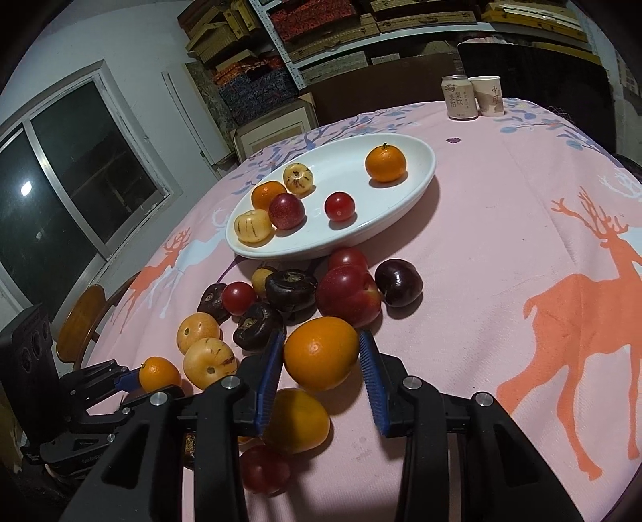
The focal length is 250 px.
(1) Someone faces the lens and wants the orange at [322, 350]. Starting from the paper cup, which way should they reach, their right or left?
Solution: Right
(2) In a per-half count of items, which half's total, right or left, does the paper cup add to?
Solution: Right
(3) Scanning the photo from top to bottom, do you reach the red tomato at [264, 468] after the paper cup?
Solution: Yes
